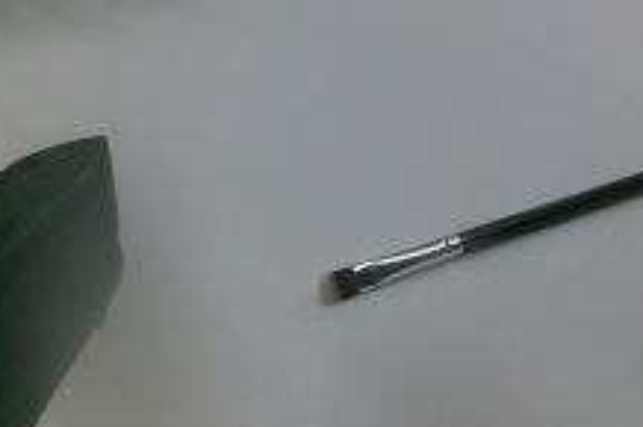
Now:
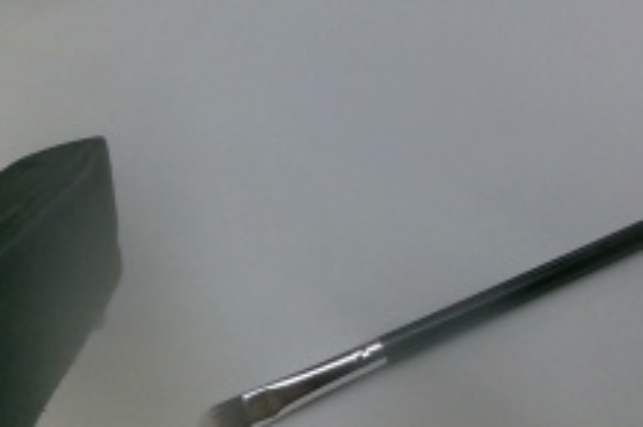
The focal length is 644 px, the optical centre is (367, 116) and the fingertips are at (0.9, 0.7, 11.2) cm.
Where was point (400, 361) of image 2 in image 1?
[473, 253]
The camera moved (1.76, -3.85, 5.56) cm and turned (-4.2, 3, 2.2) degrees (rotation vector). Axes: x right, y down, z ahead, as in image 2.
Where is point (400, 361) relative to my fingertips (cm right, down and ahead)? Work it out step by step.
In image 1: (473, 253)
Lens distortion: small
With the camera's turn undone = (473, 253) rotated by (4.2, -3, -2.2) degrees = (442, 200)
Parallax in y = 200 - 361 = -161 px
Pixels from centre = 200 - 116 = 84 px
Depth = (focal length * move down - pixels from centre * move ahead) / parallax = (644 * (-3.85) - 84 * 5.56) / (-161) = (-2479.4 - 467.04) / (-161) = -2946.44 / (-161) = 18.3 cm
Right of the camera = (x - centre x) * depth / focal length = (400 - 367) * 18.3 / 644 = 0.9 cm
Down from the camera = (y - centre y) * depth / focal length = (361 - 116) * 18.3 / 644 = 7.0 cm
From the fingertips = (right, down, depth) - fingertips = (0.9, 7.0, 18.3) - (0.9, 0.7, 11.2) = (0.0, 6.3, 7.1) cm
Would closing now pinch that exact spot? no
